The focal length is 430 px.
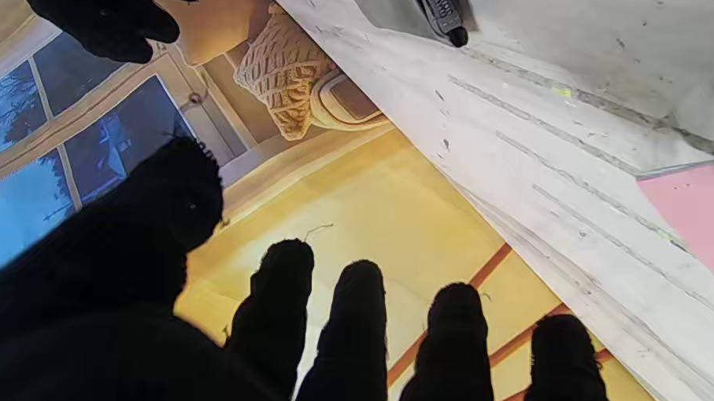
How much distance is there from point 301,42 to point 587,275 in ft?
1.89

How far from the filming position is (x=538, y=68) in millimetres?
256

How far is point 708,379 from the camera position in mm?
347

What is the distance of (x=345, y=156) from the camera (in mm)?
641

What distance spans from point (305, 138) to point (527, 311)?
38.1 centimetres

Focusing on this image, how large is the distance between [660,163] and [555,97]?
6.5 cm

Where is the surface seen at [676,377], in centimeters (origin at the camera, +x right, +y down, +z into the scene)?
(27.2, 15.1, 39.7)

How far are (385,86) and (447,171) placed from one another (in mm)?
133

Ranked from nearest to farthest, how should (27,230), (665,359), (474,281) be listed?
(665,359), (474,281), (27,230)

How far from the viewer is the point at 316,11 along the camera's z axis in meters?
0.54

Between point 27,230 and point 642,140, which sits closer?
point 642,140

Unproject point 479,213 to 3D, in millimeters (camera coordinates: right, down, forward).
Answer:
(156, 16, 572)

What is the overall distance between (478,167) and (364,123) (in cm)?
24.9

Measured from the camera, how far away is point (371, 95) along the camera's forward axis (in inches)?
24.04

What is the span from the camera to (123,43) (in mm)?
217

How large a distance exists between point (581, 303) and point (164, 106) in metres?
0.67

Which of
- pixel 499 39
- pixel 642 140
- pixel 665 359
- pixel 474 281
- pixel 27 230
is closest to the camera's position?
pixel 642 140

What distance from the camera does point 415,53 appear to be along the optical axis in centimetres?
38.4

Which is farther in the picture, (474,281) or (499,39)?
(474,281)

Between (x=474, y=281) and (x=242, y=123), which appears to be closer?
(x=474, y=281)

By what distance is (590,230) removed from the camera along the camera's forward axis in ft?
1.13

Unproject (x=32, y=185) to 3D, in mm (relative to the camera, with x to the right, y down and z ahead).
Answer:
(-559, -26, 686)

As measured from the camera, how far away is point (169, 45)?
764 mm
